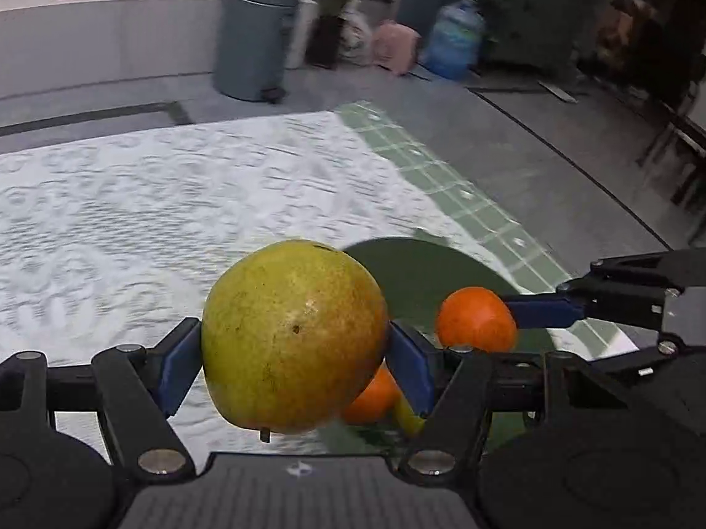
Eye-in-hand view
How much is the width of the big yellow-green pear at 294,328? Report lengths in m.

About 0.057 meters.

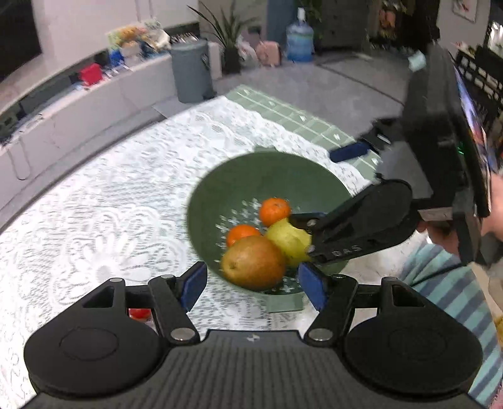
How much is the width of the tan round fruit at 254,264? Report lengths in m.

About 0.059 meters.

